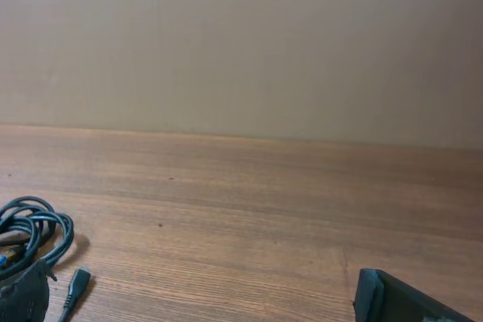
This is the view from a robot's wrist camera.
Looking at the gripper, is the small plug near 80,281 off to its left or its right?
Easy: left.

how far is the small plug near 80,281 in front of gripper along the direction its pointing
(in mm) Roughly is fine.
Roughly 163 millimetres ahead of the tips.

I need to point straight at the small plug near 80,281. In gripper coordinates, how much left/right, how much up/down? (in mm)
Move the gripper 122 millimetres to the left and 159 millimetres down.

